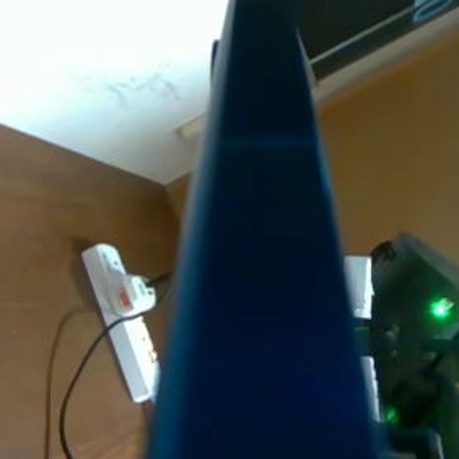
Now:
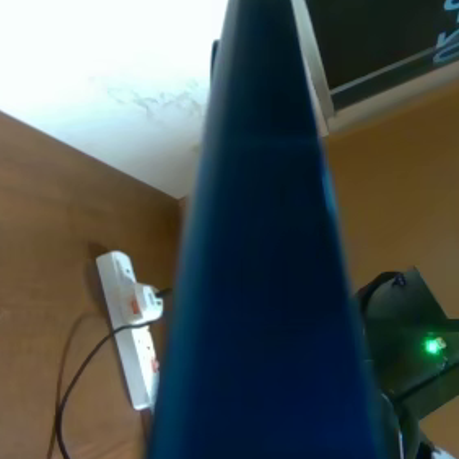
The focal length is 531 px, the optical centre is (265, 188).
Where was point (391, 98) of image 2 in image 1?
[373, 63]
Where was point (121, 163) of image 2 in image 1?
[98, 152]
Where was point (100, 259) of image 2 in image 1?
[85, 254]
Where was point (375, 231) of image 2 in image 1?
[367, 200]
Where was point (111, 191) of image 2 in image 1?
[92, 183]
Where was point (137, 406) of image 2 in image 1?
[137, 398]
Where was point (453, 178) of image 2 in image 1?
[442, 139]
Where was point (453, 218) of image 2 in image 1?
[445, 180]
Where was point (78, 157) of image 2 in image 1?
[54, 151]
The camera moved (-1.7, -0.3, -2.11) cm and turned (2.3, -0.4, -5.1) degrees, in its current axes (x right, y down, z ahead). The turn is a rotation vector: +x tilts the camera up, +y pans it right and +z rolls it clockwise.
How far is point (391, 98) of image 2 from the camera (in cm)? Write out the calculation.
In image 1: (373, 63)
Lens distortion: small
Without the rotation = (373, 63) rotated by (-2.3, 0.4, 5.1) degrees = (386, 95)
Disparity in x = 386 - 391 = -5 px, too small to triangulate
Depth by eye ≈ 111.6 cm
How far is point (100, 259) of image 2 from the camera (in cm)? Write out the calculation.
In image 1: (85, 254)
Lens distortion: small
Without the rotation = (85, 254) rotated by (-2.3, 0.4, 5.1) degrees = (82, 259)
Disparity in x = 82 - 100 = -18 px
Pixels from centre = 82 - 265 = -183 px
Depth = (focal length * move right - pixels from centre * move ahead) / disparity = (531 * (-1.7) - (-183) * (-2.11)) / (-18) = (-902.7 - 386.13) / (-18) = -1288.83 / (-18) = 71.6 cm
